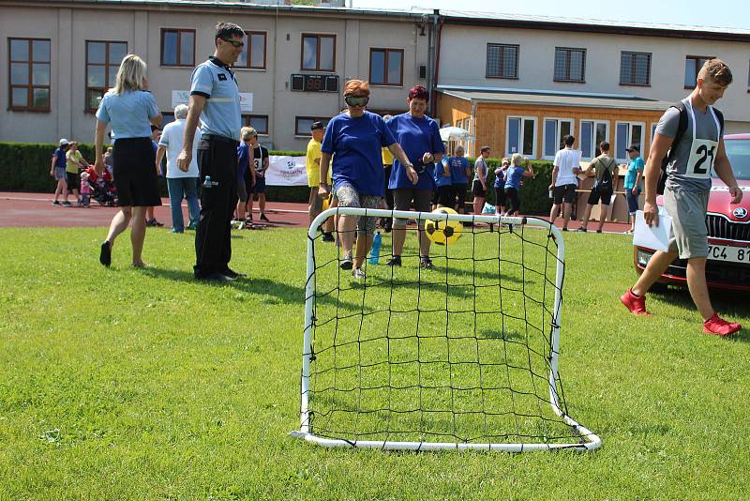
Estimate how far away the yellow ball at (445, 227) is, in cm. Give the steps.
Edges: (424, 226), (462, 226)
True span ≈ 26.5 cm
Span in the image = 462 − 424 = 38 px
Focal length ≈ 800 px
Distance from the camera = focal length × true span / span in the image = 800 × 26.5 / 38 = 557.9 cm
